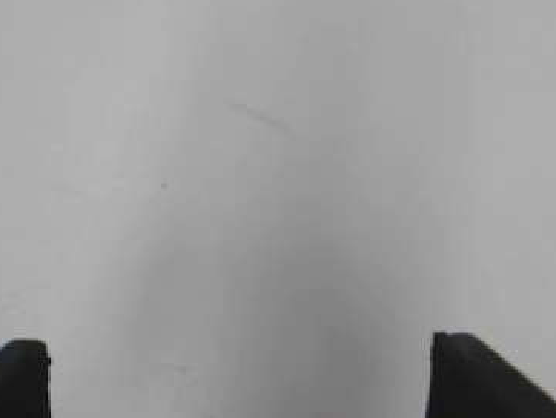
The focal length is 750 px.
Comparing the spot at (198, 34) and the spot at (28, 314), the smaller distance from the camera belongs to the spot at (28, 314).
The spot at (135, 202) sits 29.9 centimetres from the camera.
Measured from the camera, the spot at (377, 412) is 28.8 centimetres away.
